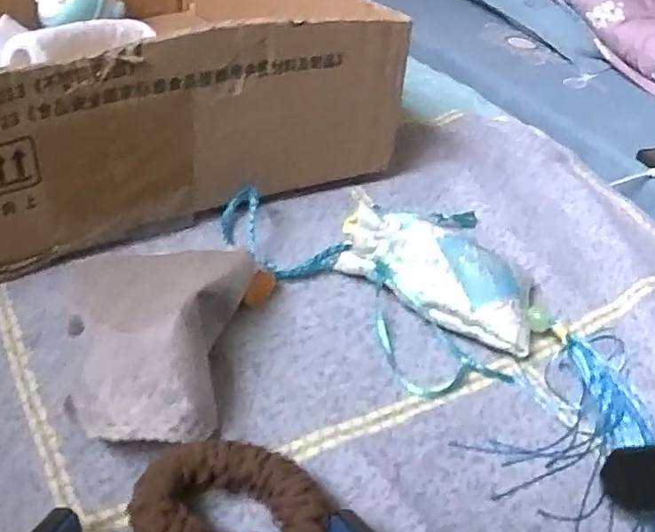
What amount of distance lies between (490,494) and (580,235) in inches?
6.26

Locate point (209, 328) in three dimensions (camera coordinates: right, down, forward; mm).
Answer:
(-35, 19, 195)

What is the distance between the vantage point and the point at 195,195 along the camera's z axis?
0.828 ft

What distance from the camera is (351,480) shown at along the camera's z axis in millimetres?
177

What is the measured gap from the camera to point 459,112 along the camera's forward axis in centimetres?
38.2

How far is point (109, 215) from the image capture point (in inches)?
9.29

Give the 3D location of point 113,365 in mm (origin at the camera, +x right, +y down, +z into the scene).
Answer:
(-58, 27, 171)

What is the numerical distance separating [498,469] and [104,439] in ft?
0.38

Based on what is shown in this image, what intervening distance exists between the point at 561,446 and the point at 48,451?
0.517 ft

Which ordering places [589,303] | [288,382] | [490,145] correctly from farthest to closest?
[490,145]
[589,303]
[288,382]

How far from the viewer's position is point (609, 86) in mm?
868

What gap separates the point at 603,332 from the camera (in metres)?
0.24

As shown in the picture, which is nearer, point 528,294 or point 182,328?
point 182,328

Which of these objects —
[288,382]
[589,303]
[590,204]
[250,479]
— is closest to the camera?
[250,479]

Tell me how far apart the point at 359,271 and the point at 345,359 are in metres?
0.04

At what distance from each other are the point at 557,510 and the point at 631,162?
23.61 inches

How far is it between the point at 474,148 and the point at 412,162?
0.04 meters

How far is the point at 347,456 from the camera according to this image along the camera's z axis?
0.602 ft

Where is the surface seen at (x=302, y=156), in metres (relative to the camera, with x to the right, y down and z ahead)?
(-0.010, -0.045, 0.272)

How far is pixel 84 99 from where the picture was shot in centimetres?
20.4

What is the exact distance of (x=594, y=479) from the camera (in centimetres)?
18.8

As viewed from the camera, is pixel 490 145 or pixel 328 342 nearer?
pixel 328 342
